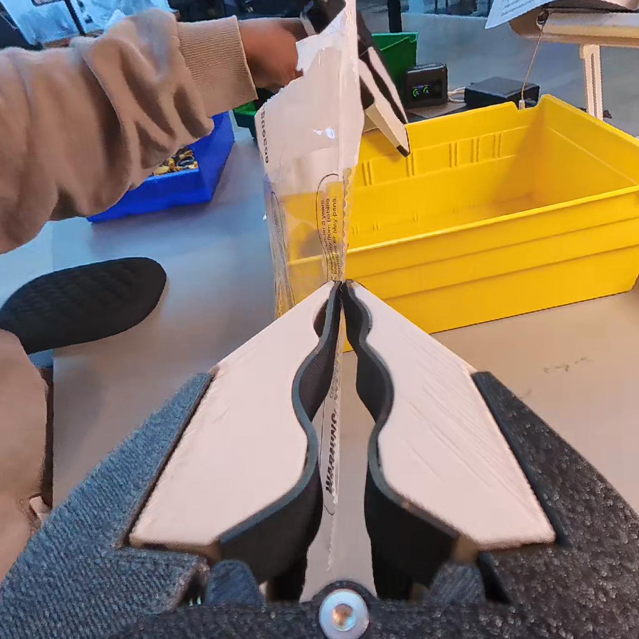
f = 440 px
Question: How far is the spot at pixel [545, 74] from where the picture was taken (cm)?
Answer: In camera coordinates, the spot at pixel [545, 74] has a depth of 293.2 centimetres.

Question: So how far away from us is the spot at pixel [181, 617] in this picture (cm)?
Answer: The distance from the camera to the spot at pixel [181, 617] is 5.2 centimetres.

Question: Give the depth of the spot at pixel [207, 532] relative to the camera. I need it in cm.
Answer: Seen from the camera, the spot at pixel [207, 532] lies at a depth of 6.5 centimetres.

